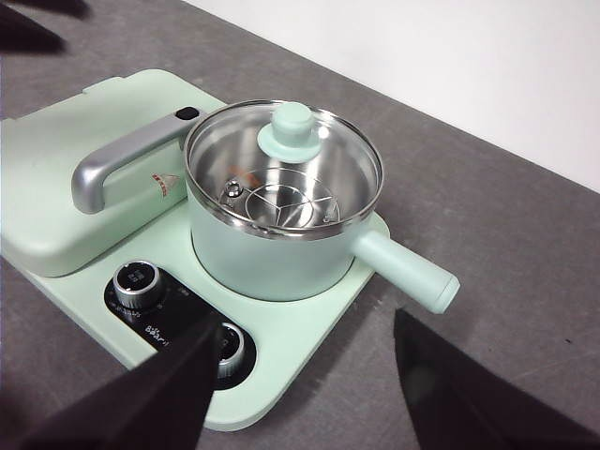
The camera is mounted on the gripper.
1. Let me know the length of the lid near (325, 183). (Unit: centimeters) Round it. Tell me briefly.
15 cm, roughly.
